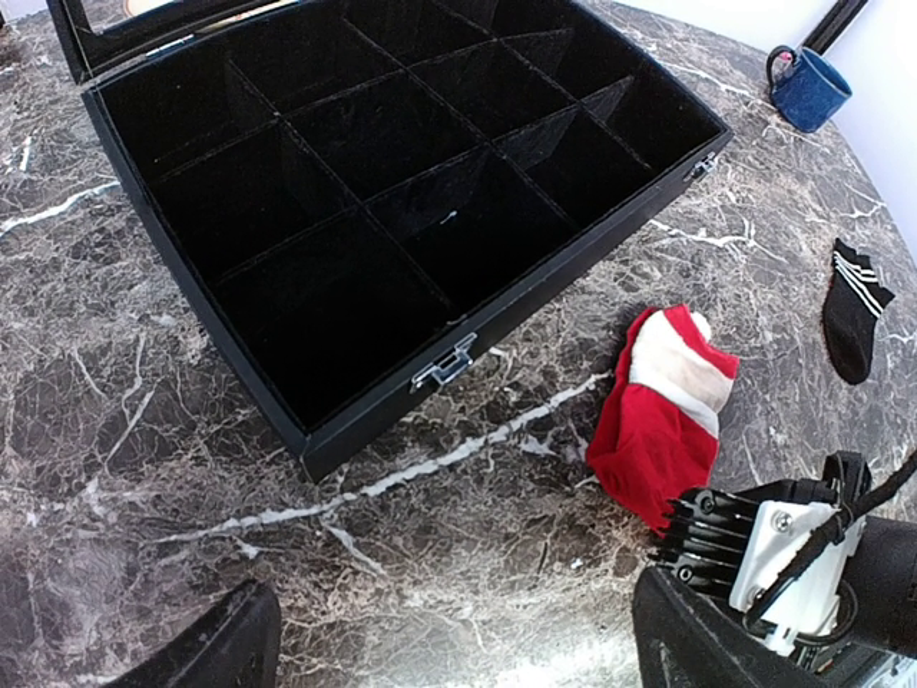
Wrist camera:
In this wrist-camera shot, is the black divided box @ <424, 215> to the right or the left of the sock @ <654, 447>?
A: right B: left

B

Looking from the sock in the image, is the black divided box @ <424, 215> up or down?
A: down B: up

B

